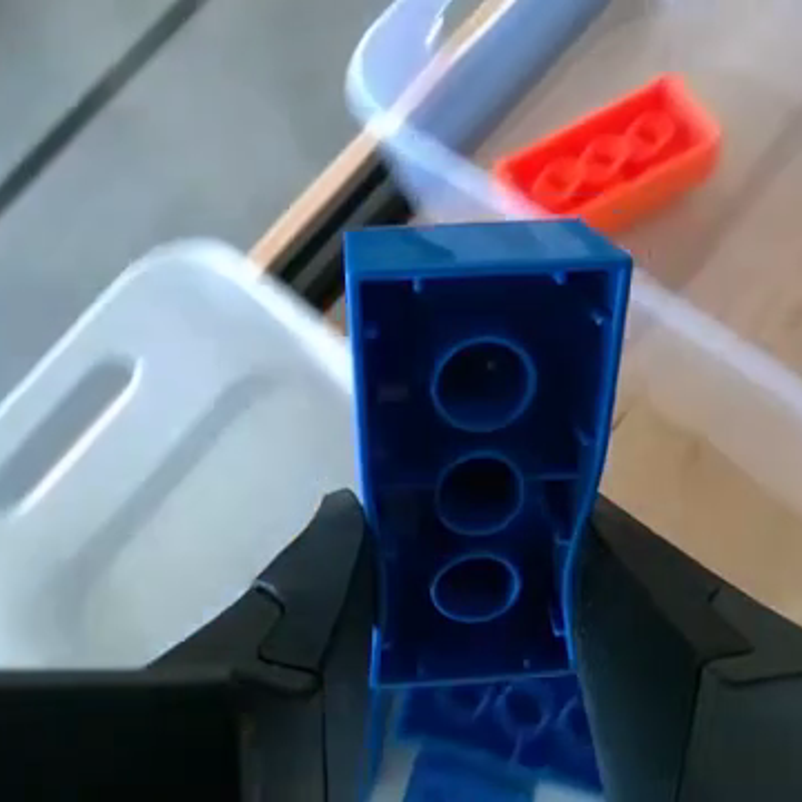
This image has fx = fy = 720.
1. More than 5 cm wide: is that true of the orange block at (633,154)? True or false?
False
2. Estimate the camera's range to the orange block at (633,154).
Roughly 22.9 cm
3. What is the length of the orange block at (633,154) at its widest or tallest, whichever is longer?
Roughly 6.0 cm
